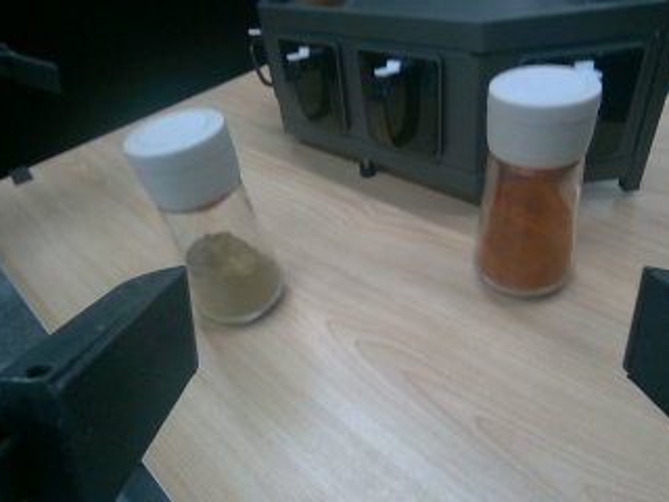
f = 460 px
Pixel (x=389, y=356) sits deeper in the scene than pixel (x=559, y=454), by 0.066 metres.
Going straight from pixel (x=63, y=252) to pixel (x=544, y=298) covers 0.431 metres.
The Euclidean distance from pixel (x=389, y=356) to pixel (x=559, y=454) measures 0.110 metres.
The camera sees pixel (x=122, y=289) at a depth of 0.088 metres.
